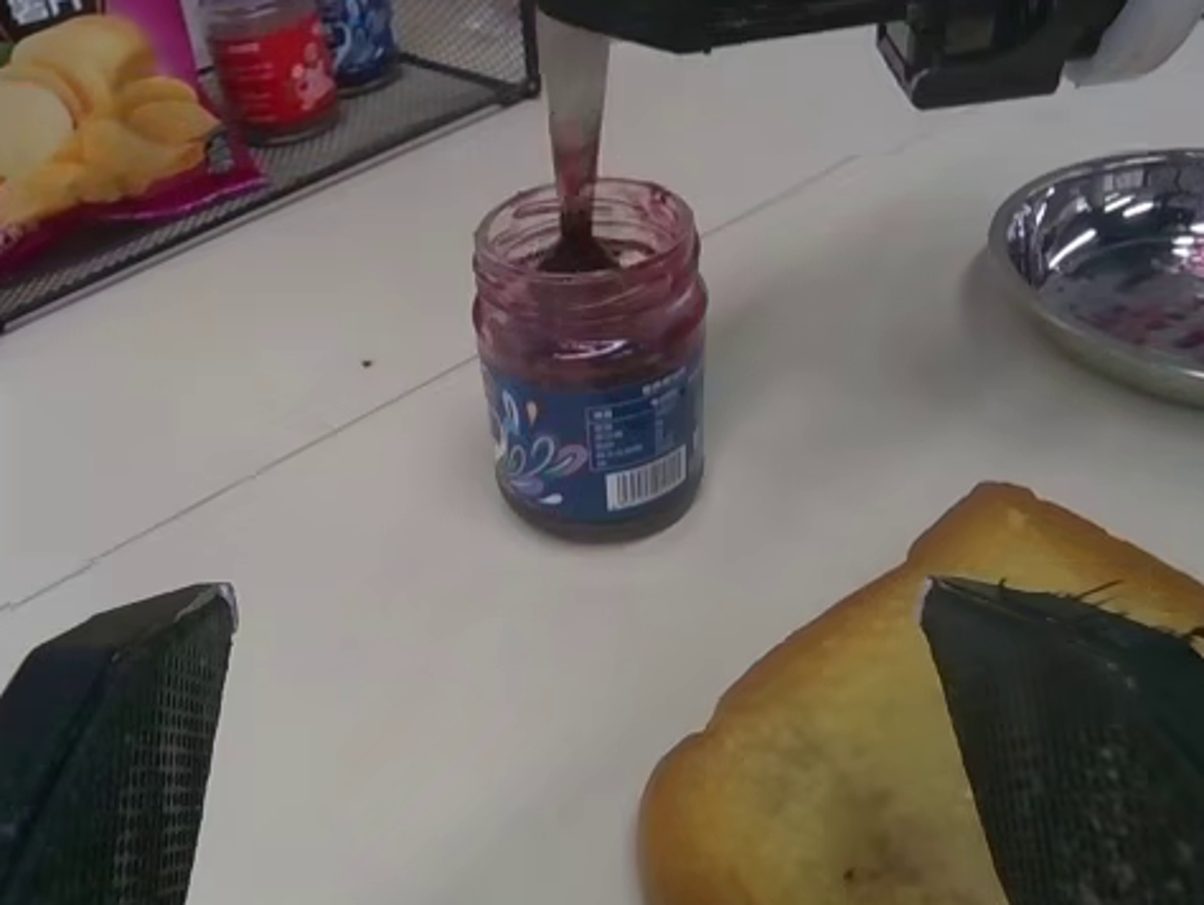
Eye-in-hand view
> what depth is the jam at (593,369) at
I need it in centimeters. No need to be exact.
Looks like 23 centimeters.
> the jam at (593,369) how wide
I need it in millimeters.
It's about 54 millimeters across.
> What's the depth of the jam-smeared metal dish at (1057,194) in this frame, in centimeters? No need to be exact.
The camera is 34 centimeters from the jam-smeared metal dish at (1057,194).
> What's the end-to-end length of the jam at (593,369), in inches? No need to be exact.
My estimate is 3 inches.
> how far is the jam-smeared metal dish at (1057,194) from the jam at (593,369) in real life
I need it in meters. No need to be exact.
About 0.21 meters apart.
